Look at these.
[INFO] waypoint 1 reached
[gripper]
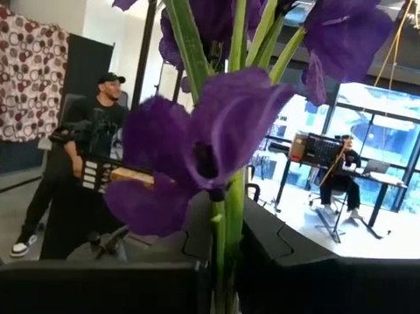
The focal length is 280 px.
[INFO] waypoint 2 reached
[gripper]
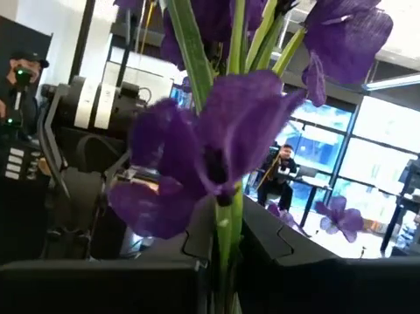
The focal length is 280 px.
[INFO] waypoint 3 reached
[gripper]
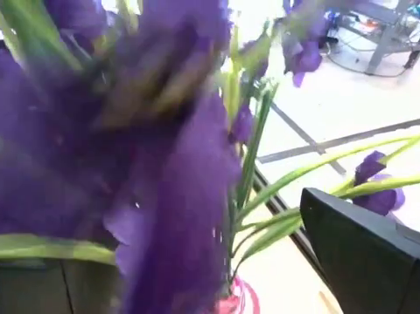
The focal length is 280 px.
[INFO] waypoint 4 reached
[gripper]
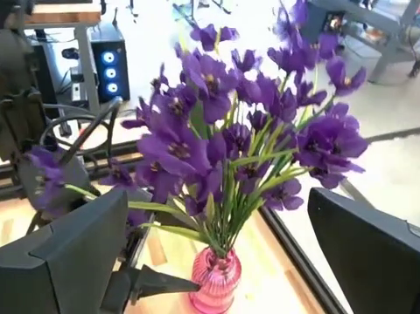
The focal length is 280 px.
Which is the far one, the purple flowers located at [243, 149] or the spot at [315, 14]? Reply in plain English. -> In terms of distance to the camera, between the purple flowers located at [243, 149] and the spot at [315, 14] the larger belongs to the spot at [315, 14].
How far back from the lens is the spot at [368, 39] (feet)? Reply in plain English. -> The image puts the spot at [368, 39] at a depth of 9.4 ft.
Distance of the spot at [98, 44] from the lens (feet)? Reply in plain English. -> From where the picture was taken, the spot at [98, 44] is about 5.8 ft away.
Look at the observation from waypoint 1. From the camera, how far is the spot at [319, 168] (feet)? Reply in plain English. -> Seen from the camera, the spot at [319, 168] lies at a depth of 11.9 ft.
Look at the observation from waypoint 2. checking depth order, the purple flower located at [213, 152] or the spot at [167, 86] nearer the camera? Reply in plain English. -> Between the spot at [167, 86] and the purple flower located at [213, 152], the nearer to the camera turns out to be the purple flower located at [213, 152].
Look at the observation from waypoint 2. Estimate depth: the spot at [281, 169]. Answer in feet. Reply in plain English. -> The spot at [281, 169] sits 12.5 ft from the camera.
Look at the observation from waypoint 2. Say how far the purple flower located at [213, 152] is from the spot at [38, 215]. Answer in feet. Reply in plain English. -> From the purple flower located at [213, 152] to the spot at [38, 215] it is 5.3 ft.
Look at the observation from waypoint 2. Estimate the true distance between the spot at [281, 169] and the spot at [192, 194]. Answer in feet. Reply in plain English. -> The spot at [192, 194] lies at a distance from the spot at [281, 169] of about 12.6 ft.
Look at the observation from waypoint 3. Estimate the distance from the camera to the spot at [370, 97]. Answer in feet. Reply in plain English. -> The estimated depth of the spot at [370, 97] from the camera is 8.1 ft.
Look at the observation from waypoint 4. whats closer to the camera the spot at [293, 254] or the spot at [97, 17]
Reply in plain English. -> In the comparison between the spot at [293, 254] and the spot at [97, 17], the closer to the camera is the spot at [293, 254].
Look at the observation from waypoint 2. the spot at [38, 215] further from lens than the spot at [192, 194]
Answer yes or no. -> Yes
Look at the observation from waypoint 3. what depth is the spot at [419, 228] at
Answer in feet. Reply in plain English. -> The spot at [419, 228] is at a depth of 5.0 ft.
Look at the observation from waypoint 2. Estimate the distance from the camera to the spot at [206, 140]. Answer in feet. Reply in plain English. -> The depth at the spot at [206, 140] is 0.2 ft.
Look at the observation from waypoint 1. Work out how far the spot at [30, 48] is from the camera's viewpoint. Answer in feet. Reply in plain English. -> The depth at the spot at [30, 48] is 9.3 ft.
